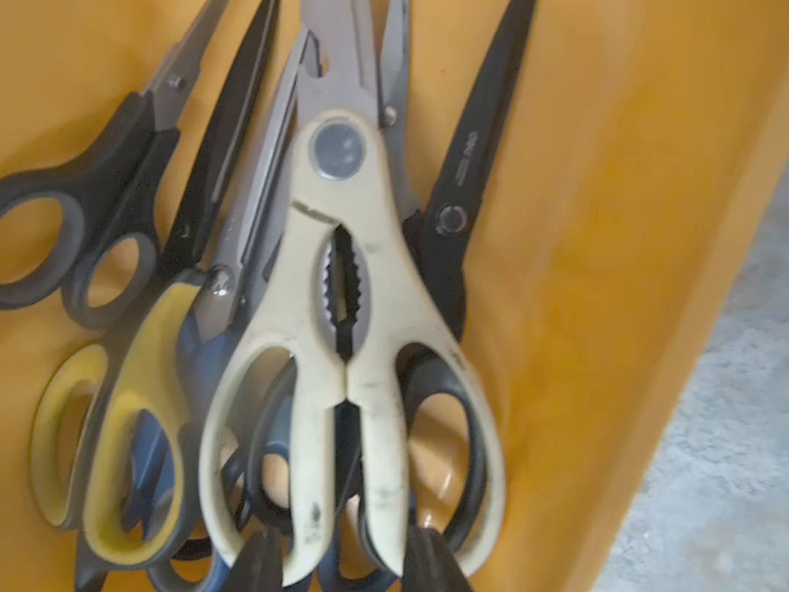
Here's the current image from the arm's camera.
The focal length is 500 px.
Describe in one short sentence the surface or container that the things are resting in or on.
The things are in a yellow-orange bin, with a mottled grey surface visible outside it.
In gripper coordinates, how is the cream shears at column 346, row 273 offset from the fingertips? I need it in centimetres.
0.2 centimetres to the left, 2.1 centimetres up, 6.2 centimetres forward
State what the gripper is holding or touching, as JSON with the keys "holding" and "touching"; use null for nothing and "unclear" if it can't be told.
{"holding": "unclear", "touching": "unclear"}
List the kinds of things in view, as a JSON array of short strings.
["cream-handled kitchen scissors", "black-handled scissors", "yellow-and-black-handled scissors", "blue-handled scissors", "yellow-orange bin", "mottled grey surface", "dark gripper tips"]
